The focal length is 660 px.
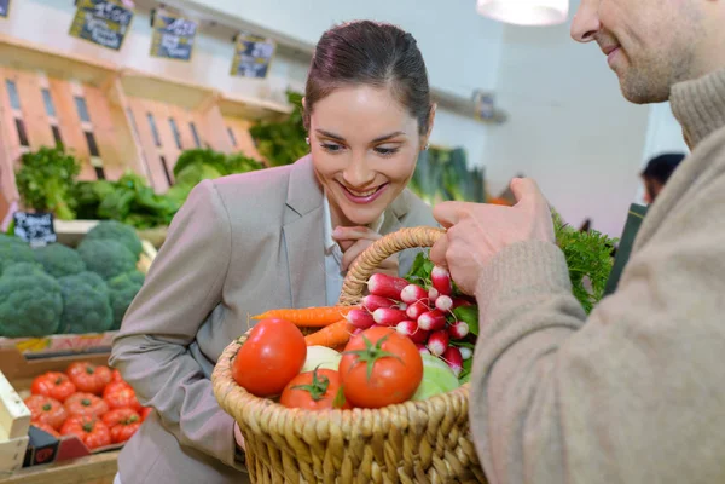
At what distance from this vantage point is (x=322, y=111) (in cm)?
159

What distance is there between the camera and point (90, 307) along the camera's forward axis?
280cm

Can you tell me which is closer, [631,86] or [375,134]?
[631,86]

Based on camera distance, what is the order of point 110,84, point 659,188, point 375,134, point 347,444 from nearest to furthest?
1. point 347,444
2. point 375,134
3. point 110,84
4. point 659,188

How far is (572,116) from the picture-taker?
237 inches

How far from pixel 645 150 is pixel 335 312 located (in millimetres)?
4724

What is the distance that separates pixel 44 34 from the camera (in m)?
3.55

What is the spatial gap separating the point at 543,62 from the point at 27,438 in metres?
5.56

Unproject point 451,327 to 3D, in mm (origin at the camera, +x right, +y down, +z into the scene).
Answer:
(173, 166, 1282)

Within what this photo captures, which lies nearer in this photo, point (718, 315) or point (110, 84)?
point (718, 315)

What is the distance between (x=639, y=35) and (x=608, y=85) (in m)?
5.23

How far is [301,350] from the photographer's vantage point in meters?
1.13

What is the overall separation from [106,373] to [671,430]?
265cm

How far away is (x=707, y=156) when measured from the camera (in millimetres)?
733

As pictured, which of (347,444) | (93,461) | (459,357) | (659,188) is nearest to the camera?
(347,444)

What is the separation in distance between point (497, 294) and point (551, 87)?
228 inches

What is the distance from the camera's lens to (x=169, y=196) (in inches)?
139

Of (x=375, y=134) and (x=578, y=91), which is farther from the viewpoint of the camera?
(x=578, y=91)

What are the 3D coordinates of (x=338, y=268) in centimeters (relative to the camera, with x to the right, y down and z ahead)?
(-6, 7, 180)

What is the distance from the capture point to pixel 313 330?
149 centimetres

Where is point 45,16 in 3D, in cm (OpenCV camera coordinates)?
(-170, -121, 354)

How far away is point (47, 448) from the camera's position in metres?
2.18

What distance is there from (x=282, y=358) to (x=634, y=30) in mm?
728
